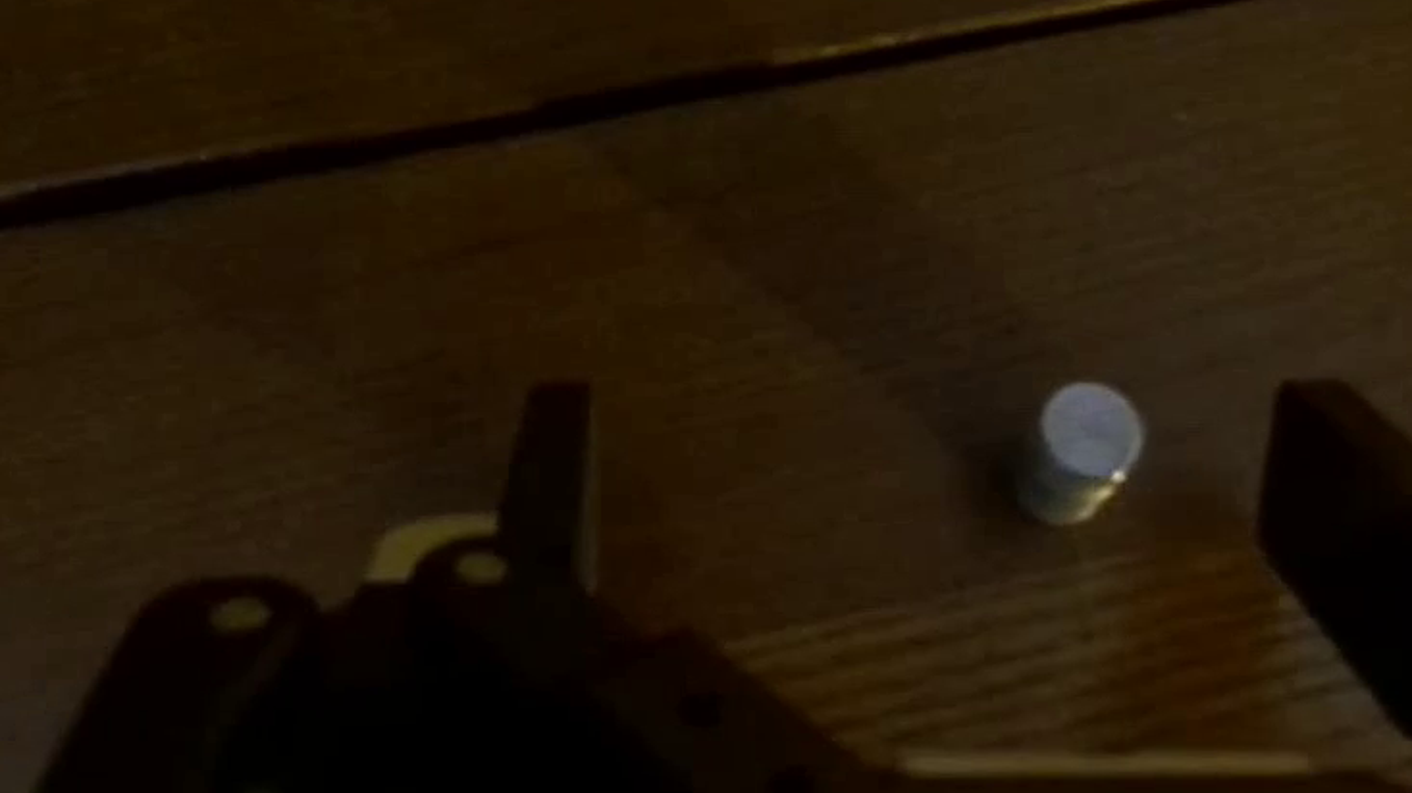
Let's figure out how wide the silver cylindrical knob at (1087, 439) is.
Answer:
1.1 centimetres
